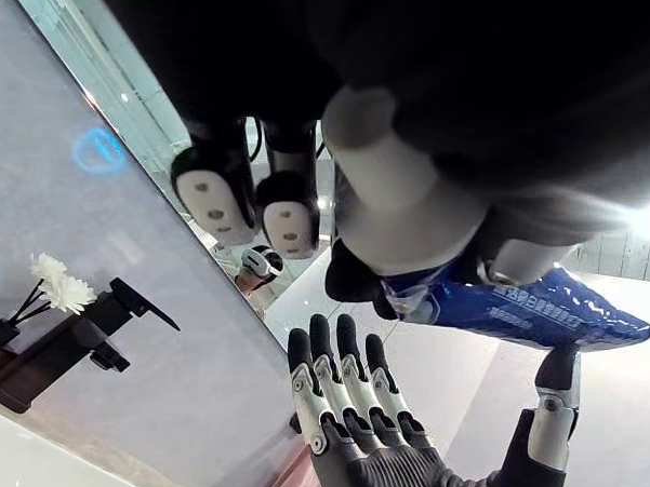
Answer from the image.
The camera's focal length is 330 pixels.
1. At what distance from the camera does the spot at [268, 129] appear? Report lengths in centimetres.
About 8.4 centimetres from the camera.
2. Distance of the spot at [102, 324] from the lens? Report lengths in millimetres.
409 millimetres or so.
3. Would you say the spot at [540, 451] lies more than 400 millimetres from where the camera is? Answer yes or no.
no
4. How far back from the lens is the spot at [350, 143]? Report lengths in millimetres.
It's about 66 millimetres away.
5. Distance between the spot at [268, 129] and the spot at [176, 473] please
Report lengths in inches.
Roughly 26.7 inches.
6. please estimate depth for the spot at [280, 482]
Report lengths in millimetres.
I'd say 674 millimetres.
